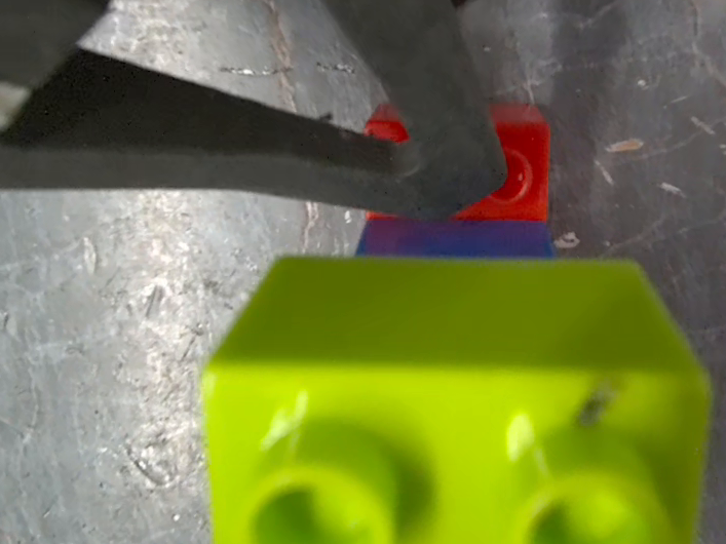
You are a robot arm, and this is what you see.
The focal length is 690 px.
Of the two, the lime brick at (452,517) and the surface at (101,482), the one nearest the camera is the lime brick at (452,517).
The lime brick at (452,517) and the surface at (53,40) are 0.05 m apart.
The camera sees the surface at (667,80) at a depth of 0.13 m.
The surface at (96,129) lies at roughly 0.08 m from the camera.
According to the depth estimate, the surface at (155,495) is 0.16 m from the camera.
